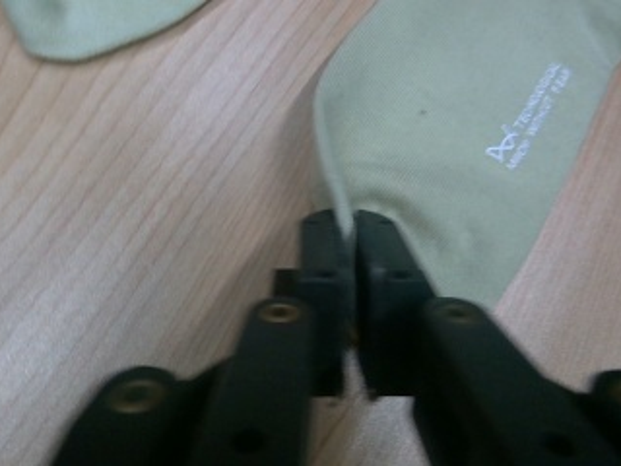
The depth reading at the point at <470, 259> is 4.0 inches.
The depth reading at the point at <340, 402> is 4.1 inches.
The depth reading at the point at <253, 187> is 4.6 inches.
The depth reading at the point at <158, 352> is 4.1 inches.
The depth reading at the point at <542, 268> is 4.8 inches.
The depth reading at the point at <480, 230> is 4.1 inches.
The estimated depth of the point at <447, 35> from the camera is 4.9 inches.
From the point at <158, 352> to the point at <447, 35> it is 4.7 inches.
